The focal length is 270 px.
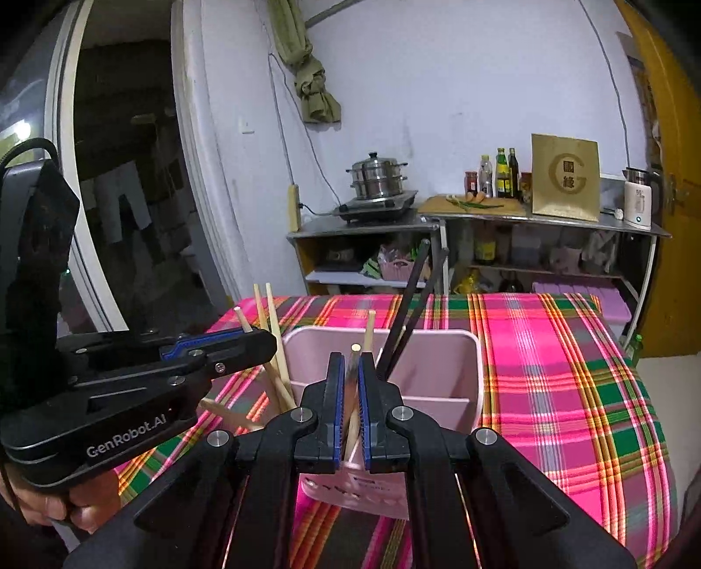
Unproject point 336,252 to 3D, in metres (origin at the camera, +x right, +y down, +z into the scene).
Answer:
(-0.063, -0.213, 1.397)

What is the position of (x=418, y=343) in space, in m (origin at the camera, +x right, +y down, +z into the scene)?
(0.051, 0.037, 0.193)

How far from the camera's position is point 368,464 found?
6.7 cm

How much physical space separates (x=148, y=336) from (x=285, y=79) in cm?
158.3

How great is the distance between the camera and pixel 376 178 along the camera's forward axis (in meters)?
1.160

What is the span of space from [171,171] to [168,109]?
2.724 ft

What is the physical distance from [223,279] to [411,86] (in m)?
1.430

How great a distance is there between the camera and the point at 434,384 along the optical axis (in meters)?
0.201

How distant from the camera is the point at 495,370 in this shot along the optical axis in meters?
0.302

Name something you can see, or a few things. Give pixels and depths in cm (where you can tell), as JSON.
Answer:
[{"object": "plaid tablecloth", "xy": [548, 372], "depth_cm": 26.8}, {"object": "pink utensil holder", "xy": [421, 377], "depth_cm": 20.3}, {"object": "pale chopstick", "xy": [354, 372]}]

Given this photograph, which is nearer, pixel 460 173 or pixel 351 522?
pixel 351 522

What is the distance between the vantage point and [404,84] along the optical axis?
111.1cm

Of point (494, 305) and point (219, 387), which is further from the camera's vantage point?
point (494, 305)

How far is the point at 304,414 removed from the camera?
0.257 ft

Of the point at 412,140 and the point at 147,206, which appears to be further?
the point at 147,206

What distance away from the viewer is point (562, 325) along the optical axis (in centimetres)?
33.0

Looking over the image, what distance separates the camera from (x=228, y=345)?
0.393ft

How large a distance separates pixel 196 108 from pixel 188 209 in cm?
200.4
